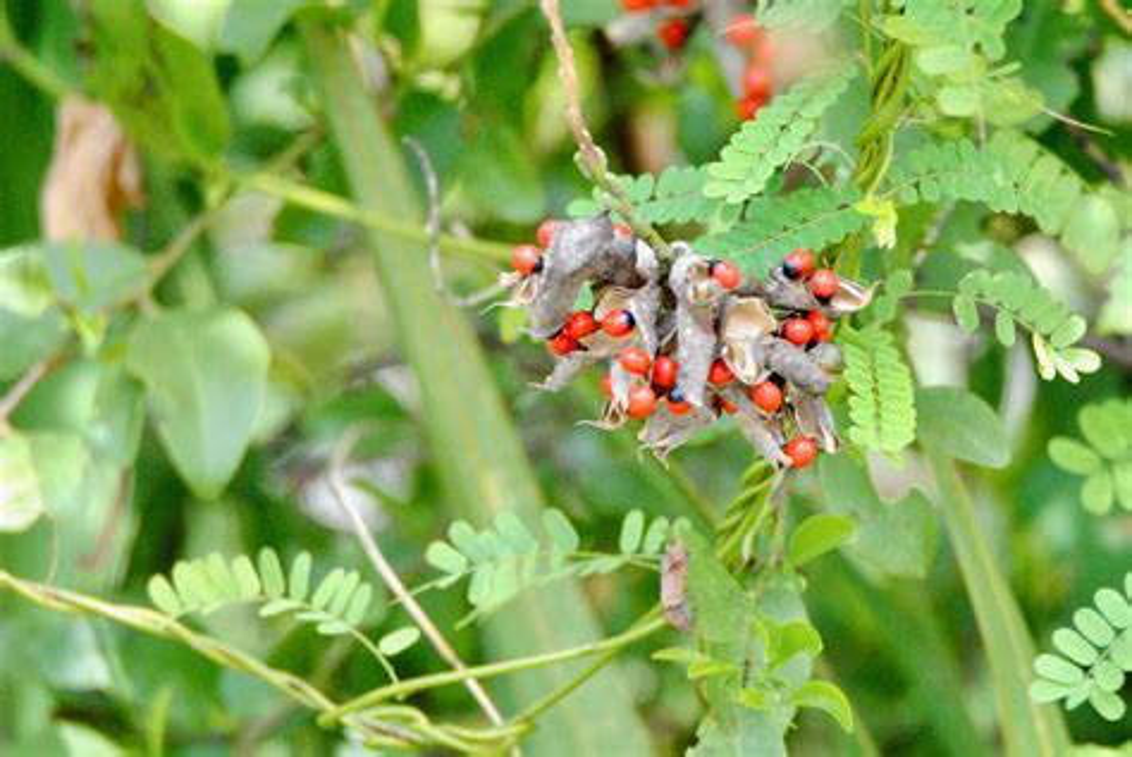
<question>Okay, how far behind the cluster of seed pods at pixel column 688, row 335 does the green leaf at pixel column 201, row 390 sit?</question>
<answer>Approximately 242 millimetres</answer>
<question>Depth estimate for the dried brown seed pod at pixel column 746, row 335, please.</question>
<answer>Approximately 545 millimetres</answer>
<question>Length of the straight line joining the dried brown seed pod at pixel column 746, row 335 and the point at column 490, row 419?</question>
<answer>Approximately 239 millimetres</answer>
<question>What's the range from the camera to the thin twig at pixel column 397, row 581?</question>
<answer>Approximately 719 millimetres</answer>
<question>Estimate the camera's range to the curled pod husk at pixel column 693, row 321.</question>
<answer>Approximately 542 millimetres</answer>
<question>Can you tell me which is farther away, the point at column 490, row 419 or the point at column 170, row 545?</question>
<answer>The point at column 170, row 545</answer>
